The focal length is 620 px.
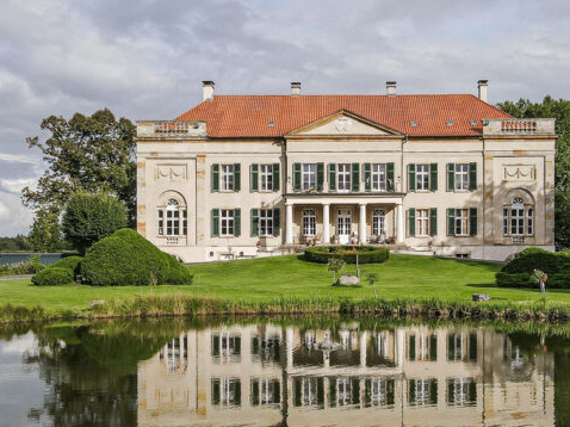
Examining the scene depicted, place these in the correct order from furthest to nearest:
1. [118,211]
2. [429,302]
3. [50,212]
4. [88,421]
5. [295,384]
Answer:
[50,212] > [118,211] > [429,302] > [295,384] > [88,421]

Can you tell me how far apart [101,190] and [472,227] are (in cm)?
2410

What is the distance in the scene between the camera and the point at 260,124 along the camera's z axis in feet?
131

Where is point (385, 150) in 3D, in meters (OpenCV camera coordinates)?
(6.11, -3.74, 37.51)

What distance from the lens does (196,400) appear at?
25.5 feet

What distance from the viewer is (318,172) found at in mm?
37580

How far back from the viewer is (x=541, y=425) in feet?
20.9

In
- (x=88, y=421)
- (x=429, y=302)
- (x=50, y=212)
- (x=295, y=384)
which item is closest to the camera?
(x=88, y=421)

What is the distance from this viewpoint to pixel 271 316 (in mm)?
17705

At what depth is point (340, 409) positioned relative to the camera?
7.14m

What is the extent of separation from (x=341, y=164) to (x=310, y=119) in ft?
14.3

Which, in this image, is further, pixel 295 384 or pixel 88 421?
pixel 295 384

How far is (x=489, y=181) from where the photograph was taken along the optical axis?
37301mm

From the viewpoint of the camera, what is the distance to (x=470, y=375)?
9.05 m

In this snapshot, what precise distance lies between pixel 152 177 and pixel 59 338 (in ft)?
84.8

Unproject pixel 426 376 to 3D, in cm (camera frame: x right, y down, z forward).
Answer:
(214, 245, 903)

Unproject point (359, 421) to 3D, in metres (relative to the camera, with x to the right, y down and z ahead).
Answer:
(0.82, 2.29, 6.58)

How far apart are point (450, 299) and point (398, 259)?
557 inches

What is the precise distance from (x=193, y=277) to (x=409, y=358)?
60.6ft

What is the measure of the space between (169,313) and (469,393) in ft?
39.8

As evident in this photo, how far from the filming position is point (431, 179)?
37.7 m

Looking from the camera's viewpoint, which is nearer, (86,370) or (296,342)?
(86,370)

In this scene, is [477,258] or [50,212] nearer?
[477,258]
